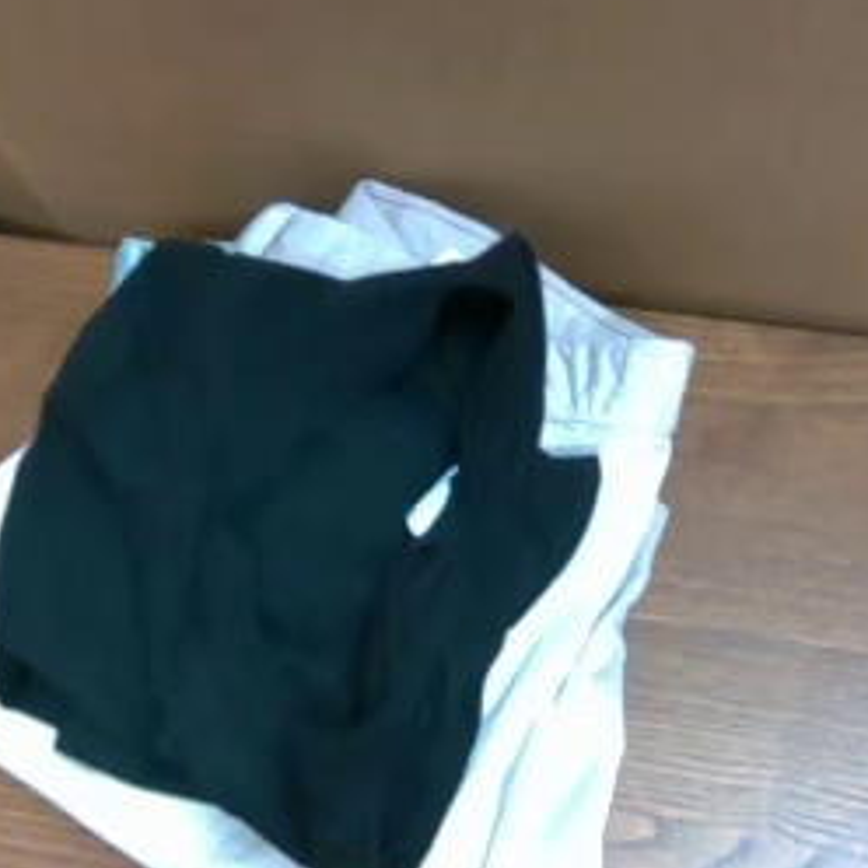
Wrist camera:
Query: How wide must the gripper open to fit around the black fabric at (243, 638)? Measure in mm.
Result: The black fabric at (243, 638): about 211 mm.
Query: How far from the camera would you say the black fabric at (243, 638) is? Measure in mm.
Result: That's 413 mm.
